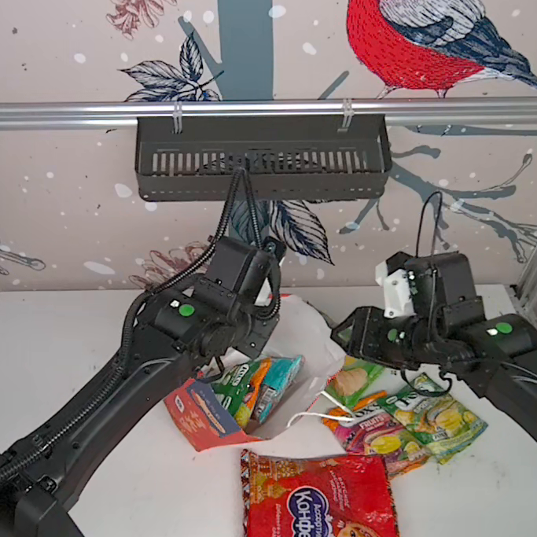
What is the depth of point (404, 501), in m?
0.936
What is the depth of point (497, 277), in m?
1.230
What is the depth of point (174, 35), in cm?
88.4
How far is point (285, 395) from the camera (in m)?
0.935
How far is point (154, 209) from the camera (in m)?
1.127
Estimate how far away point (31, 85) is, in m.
0.926
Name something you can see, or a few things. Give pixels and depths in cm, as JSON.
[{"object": "red snack bag", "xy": [325, 519], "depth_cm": 85.3}, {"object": "black hanging basket", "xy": [171, 163], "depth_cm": 95.4}]
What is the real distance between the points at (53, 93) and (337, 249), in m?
0.619
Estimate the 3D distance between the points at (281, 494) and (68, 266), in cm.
67.2
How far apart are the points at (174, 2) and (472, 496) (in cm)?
91.1
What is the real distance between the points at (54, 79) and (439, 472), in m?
0.909
